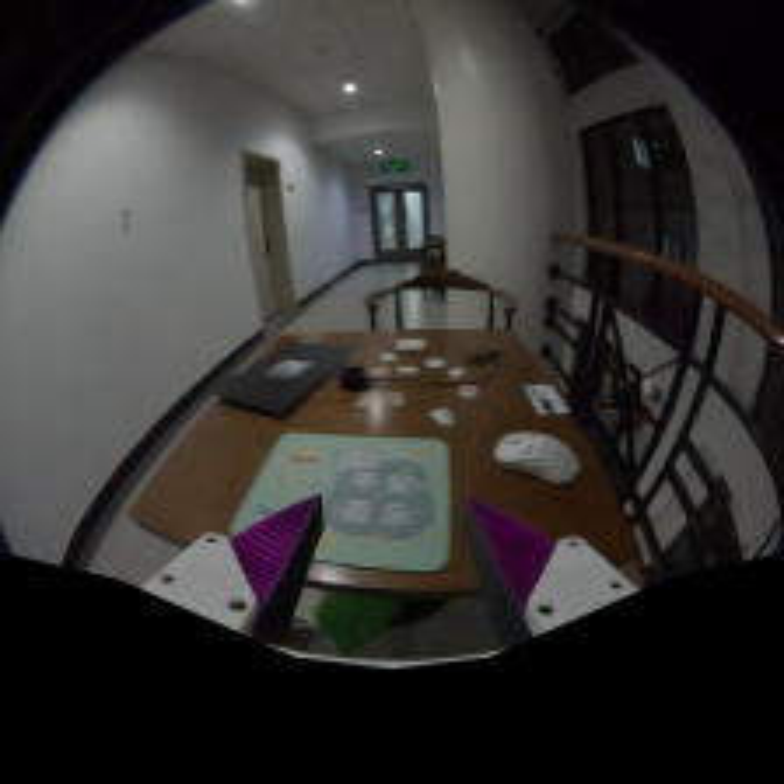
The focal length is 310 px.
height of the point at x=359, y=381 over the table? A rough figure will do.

18 mm.

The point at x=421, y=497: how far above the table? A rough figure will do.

0 mm.

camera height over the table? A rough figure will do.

300 mm.

